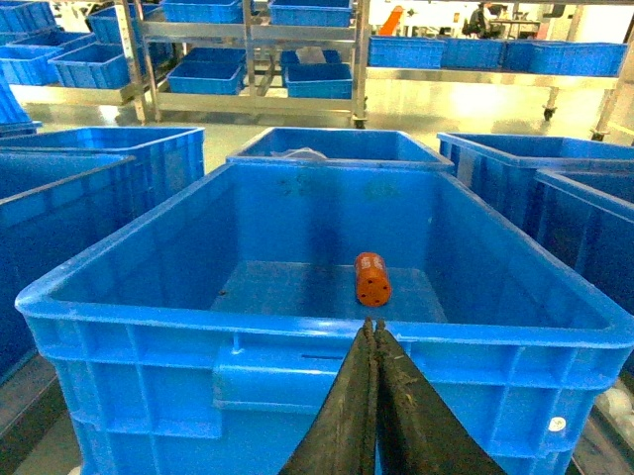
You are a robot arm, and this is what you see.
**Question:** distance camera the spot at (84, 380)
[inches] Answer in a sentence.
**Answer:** The camera is 8.4 inches from the spot at (84, 380).

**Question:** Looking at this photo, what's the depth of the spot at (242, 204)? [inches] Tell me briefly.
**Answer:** About 23.2 inches from the camera.

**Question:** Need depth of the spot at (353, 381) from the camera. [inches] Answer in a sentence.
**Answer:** I'd say 3.1 inches.

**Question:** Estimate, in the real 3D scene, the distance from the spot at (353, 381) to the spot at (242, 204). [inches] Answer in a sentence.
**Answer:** The distance is about 21.0 inches.

